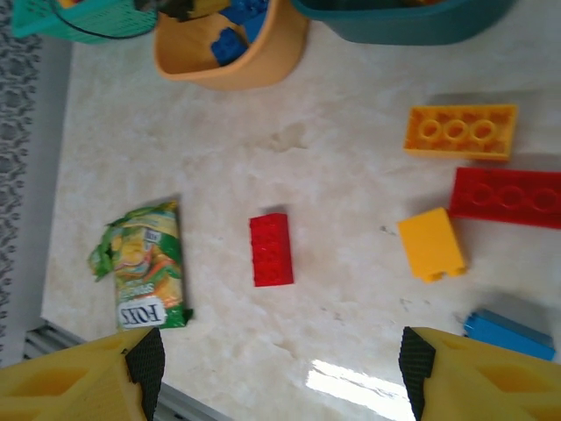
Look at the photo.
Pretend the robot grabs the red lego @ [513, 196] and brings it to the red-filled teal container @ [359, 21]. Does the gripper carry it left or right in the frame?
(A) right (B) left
B

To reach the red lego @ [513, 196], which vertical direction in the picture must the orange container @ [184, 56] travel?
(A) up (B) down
B

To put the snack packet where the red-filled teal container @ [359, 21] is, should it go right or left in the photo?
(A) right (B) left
A

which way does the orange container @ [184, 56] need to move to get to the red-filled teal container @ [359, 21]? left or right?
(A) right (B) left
A

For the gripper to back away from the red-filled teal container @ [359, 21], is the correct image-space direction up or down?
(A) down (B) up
A

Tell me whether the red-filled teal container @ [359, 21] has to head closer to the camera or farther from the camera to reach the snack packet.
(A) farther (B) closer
A

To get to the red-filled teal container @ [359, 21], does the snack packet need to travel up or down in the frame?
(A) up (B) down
A

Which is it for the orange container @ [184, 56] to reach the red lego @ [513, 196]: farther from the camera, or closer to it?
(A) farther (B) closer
B

